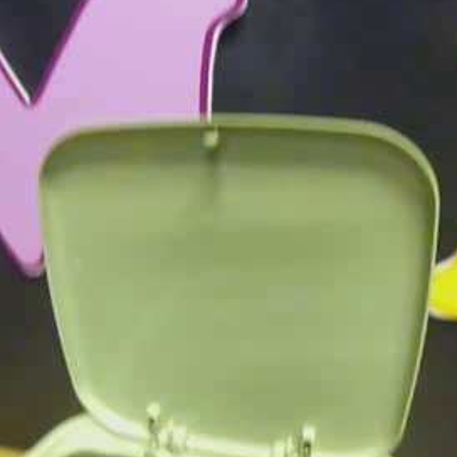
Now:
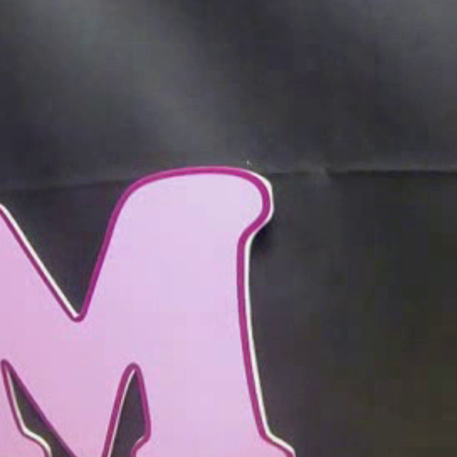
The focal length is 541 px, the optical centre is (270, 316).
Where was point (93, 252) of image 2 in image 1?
[55, 40]
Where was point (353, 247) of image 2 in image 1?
[323, 46]
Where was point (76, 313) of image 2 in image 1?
[30, 99]
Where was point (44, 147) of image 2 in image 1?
out of view
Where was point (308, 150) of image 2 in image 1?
out of view
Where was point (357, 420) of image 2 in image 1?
hidden
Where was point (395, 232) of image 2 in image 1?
[367, 36]
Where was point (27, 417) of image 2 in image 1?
out of view
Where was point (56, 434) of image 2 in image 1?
out of view
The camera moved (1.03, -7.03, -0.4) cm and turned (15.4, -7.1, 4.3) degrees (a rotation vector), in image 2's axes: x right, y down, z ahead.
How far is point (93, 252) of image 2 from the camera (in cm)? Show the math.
In image 1: (55, 40)
Lens distortion: too large to triangulate
Depth by eye ≈ 42.1 cm
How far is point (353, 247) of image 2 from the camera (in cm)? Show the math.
In image 1: (323, 46)
Lens distortion: too large to triangulate
Depth by eye ≈ 39.0 cm
